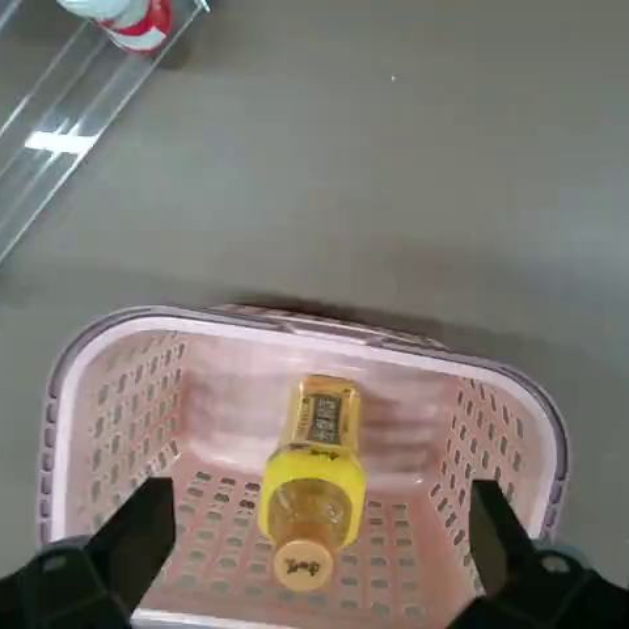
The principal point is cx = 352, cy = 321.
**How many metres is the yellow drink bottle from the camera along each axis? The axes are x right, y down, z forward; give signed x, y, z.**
(-0.021, 0.090, 0.285)

